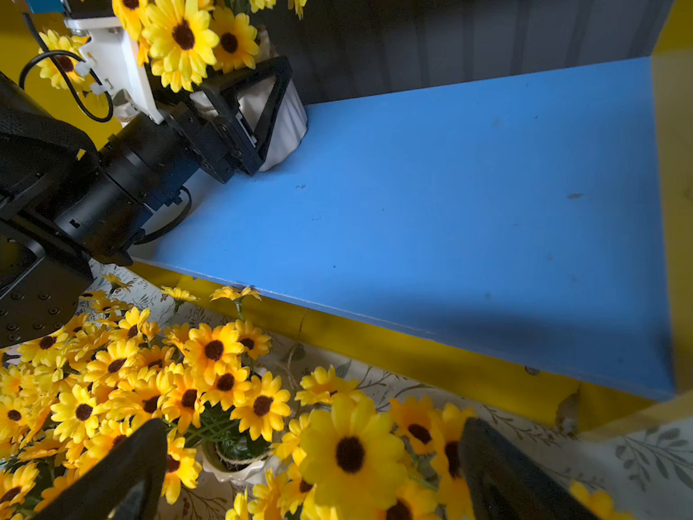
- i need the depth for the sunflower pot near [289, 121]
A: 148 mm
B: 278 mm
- B
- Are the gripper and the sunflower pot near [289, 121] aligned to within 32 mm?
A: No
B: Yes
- A
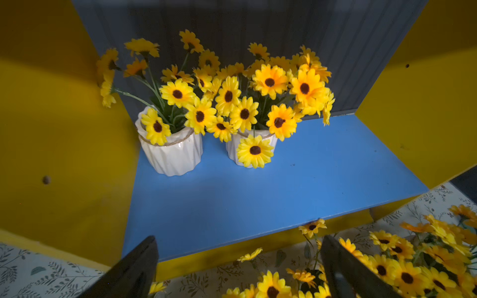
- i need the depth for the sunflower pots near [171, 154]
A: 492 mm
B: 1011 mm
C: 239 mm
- C
